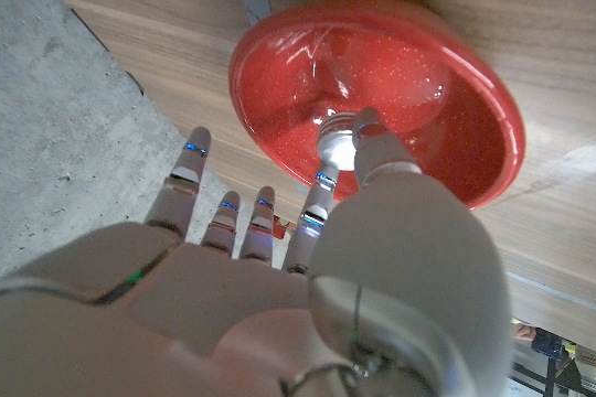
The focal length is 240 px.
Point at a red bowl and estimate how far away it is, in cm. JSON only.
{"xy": [334, 56], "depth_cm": 15.9}
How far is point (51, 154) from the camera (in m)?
0.267
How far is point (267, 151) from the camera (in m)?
0.198
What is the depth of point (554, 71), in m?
0.117
